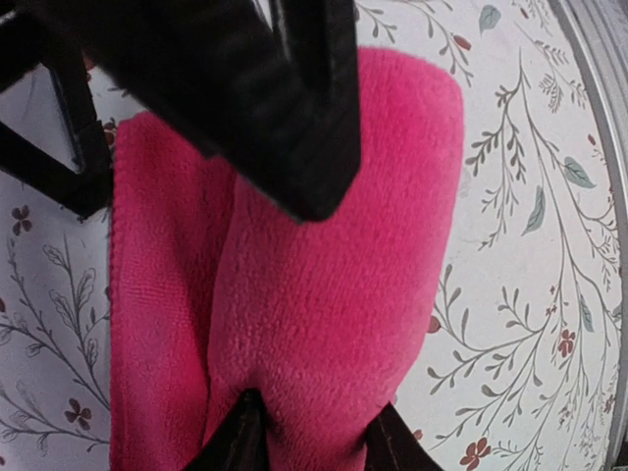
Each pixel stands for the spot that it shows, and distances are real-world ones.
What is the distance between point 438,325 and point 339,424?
0.239 feet

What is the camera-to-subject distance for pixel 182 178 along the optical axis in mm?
97

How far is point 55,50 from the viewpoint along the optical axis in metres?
0.08

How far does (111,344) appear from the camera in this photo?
9.6 centimetres

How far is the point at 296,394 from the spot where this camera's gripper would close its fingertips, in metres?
0.03

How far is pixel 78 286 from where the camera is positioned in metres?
0.10

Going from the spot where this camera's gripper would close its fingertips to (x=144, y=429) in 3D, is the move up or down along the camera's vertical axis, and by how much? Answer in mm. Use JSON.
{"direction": "down", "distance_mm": 17}

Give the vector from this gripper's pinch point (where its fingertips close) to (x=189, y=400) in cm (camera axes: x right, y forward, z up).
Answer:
(-4.0, 0.0, -0.3)

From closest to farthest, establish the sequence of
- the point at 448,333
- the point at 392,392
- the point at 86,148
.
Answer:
the point at 392,392, the point at 86,148, the point at 448,333

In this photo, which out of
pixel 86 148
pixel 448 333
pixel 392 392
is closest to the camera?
pixel 392 392

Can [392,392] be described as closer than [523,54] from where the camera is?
Yes

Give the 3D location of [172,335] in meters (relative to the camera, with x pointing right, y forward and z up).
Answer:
(-0.043, 0.094, -0.032)

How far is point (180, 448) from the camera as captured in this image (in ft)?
0.30

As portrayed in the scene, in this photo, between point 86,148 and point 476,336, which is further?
point 476,336

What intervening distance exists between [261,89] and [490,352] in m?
0.15

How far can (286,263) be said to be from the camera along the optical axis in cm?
7.1

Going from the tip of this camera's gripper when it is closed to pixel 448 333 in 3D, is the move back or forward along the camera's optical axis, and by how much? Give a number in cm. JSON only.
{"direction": "forward", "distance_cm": 3.3}

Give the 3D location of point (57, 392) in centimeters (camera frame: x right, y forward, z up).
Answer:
(-10.5, 10.0, -6.7)

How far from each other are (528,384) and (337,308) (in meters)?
0.14

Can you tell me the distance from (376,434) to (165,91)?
0.08 m

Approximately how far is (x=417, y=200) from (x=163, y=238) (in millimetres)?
74

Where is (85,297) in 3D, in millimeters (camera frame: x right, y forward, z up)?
(-85, 105, -25)

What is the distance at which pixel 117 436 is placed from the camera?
92mm

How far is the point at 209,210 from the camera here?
3.82 inches

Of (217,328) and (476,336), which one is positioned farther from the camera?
(476,336)

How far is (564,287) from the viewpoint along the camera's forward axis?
0.457 ft
